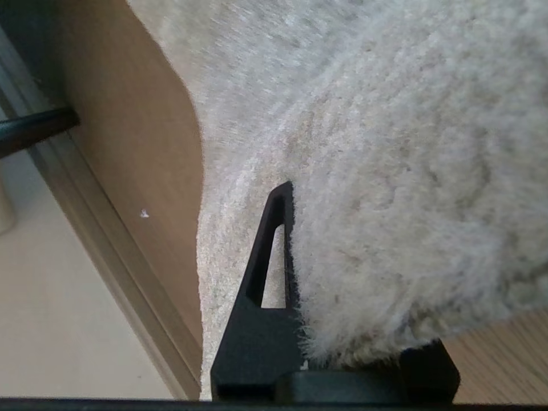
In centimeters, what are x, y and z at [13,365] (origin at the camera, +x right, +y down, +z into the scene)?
(-35.8, 21.9, 50.9)

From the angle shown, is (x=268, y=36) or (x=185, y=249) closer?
(x=268, y=36)

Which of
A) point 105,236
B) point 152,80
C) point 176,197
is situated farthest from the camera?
point 105,236

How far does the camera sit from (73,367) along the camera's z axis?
532 millimetres

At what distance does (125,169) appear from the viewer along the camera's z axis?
22.26 inches

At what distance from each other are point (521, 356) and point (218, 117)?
0.731ft

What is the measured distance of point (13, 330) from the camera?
527 millimetres

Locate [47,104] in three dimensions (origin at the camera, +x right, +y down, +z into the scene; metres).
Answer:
(-0.401, -0.179, 0.655)

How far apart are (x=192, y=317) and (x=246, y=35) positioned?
1.663 feet

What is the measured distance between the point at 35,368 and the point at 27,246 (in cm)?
18.4

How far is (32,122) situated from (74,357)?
1.198ft

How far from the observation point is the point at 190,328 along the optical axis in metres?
0.608

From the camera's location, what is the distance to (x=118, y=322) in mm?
580

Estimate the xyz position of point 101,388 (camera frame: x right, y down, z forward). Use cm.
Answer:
(-25.1, 26.6, 53.3)

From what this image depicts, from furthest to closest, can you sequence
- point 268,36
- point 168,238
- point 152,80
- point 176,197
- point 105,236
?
point 105,236, point 168,238, point 176,197, point 152,80, point 268,36

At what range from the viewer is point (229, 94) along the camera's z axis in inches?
8.93

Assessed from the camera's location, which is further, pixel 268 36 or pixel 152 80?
pixel 152 80

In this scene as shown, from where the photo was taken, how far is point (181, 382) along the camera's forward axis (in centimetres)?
57.5

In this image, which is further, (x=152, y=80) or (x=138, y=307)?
(x=138, y=307)

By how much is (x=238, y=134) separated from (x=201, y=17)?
0.083m

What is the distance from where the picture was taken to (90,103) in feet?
1.808

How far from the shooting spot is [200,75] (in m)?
0.249

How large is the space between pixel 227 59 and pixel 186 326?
19.51 inches
